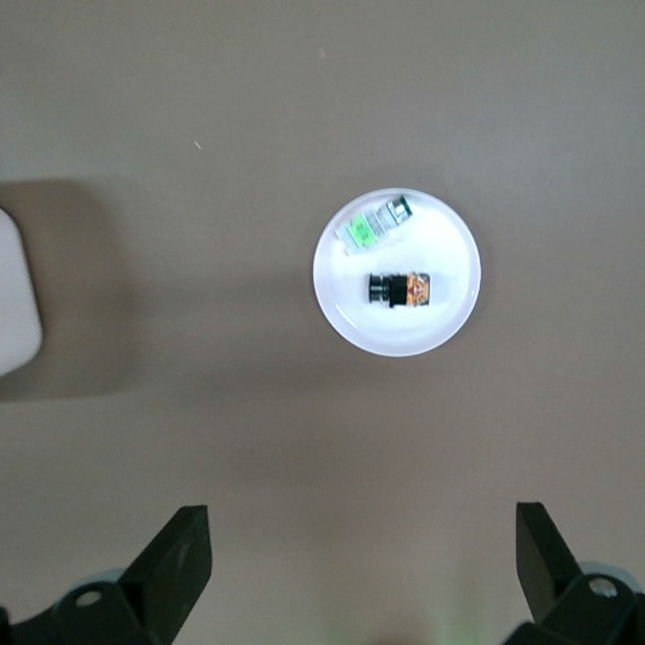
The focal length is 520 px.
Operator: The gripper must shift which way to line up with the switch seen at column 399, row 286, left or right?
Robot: Right.
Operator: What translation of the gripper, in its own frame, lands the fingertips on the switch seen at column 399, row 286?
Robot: Right: 1.8 cm, up: 5.3 cm, forward: 41.2 cm.
